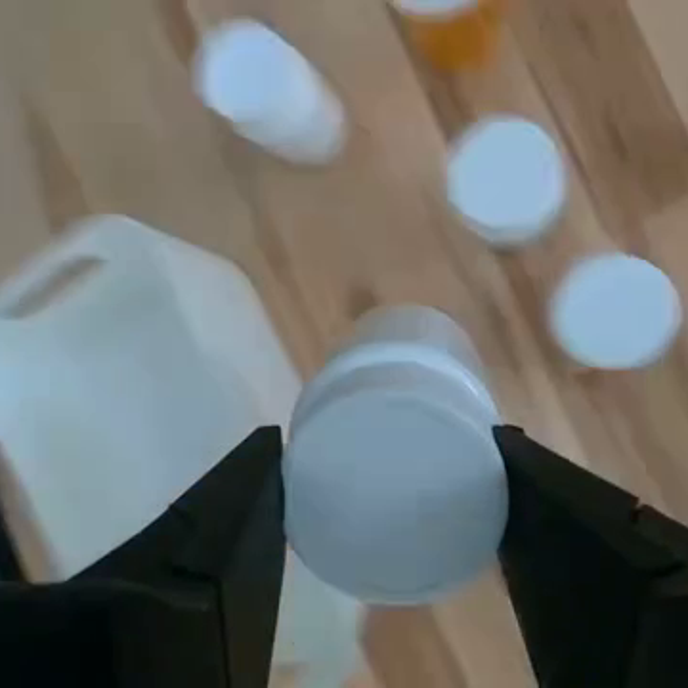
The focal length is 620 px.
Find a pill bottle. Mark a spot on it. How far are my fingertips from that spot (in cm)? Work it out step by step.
Where the fingertips would meet: at (394, 452), depth ≈ 10.9 cm
Pill bottle: at (396, 450), depth ≈ 9.2 cm
Ahead = object depth - fingertip depth = 9.2 - 10.9 = -1.7 cm
Right of the fingertips ≈ -0.1 cm
Down from the fingertips ≈ -0.3 cm
Straight-line distance = √(ahead² + right² + down²) = √((-1.7)² + (-0.1)² + (-0.3)²) = 1.7 cm
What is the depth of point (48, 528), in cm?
28.8
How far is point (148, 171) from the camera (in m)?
0.322
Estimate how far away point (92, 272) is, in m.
0.270
